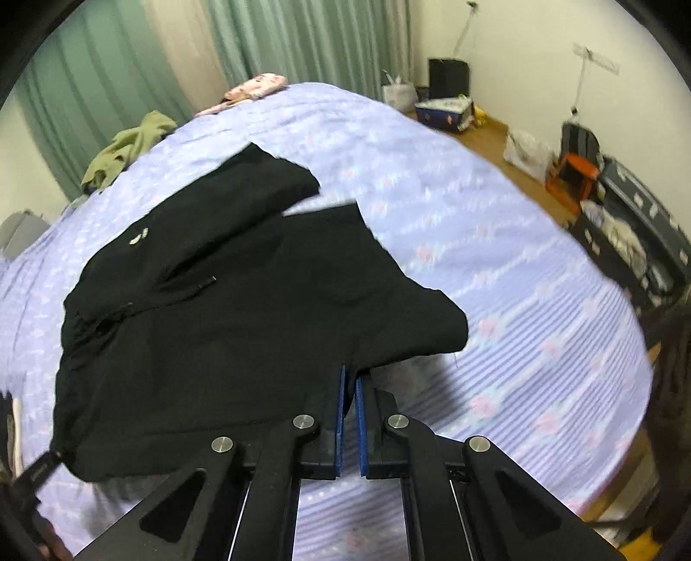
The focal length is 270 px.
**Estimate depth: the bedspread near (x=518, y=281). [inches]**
9.2 inches

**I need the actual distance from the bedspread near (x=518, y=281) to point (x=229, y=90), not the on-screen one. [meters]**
2.169 meters

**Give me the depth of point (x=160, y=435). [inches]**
5.7 inches

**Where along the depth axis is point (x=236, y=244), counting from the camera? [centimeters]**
27.8 centimeters

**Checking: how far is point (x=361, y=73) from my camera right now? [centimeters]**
158.9 centimeters

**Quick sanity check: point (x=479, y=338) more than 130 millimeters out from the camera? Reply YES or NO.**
YES

